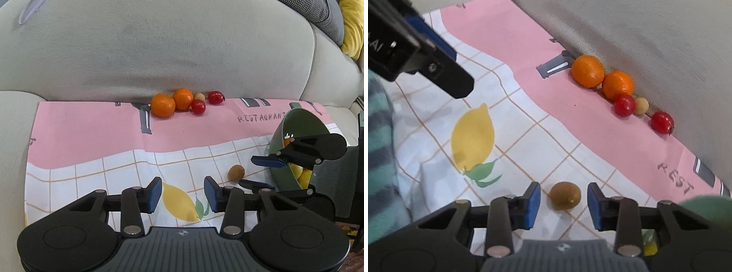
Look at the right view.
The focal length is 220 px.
How wide should I open the fingers to get around the brown kiwi at x=565, y=196? (in mm) Tell me briefly.
30 mm or so.
What depth would a depth sensor at the camera report for the brown kiwi at x=565, y=196? (in mm) Tell me briefly.
Depth: 193 mm.
